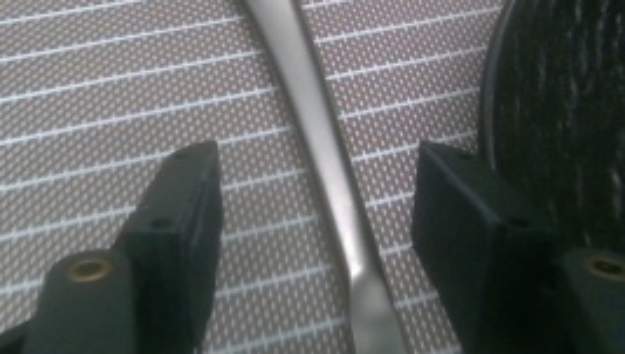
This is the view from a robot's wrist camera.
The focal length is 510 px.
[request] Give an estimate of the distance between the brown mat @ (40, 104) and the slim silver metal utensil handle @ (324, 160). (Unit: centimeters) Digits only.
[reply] 7.7
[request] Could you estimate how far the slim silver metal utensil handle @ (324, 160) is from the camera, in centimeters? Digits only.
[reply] 13.2
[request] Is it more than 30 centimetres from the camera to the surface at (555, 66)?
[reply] nope
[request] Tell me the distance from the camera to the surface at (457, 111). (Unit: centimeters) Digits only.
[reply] 14.6
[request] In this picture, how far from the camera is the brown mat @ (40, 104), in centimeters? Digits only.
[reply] 12.8
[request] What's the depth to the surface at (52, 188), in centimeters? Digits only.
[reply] 12.2
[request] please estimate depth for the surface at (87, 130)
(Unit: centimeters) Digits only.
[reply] 12.8
